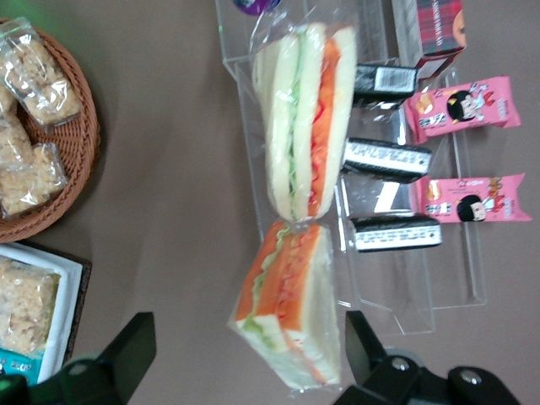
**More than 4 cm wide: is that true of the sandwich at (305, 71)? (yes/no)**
yes

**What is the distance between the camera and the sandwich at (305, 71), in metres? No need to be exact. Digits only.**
0.19

